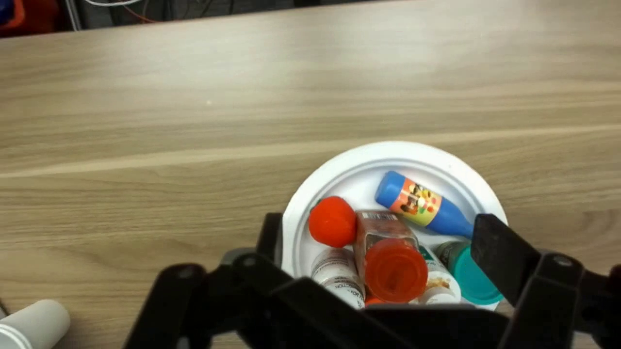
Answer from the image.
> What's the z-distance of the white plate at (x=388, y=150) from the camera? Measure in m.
0.318 m.
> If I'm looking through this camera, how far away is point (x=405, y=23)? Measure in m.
0.317 m.
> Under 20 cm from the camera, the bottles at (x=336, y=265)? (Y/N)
N.
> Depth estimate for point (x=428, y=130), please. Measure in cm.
33.1 cm.
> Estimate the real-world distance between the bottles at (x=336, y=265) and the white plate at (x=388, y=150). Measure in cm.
11.1 cm.
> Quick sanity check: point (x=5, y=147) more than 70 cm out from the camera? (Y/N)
N.
